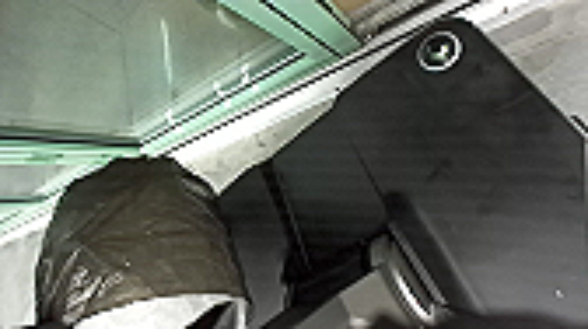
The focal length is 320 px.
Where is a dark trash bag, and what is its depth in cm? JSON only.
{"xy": [138, 246], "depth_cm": 38.6}
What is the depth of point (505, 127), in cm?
37.3
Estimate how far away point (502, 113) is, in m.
0.38
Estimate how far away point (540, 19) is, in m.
0.56
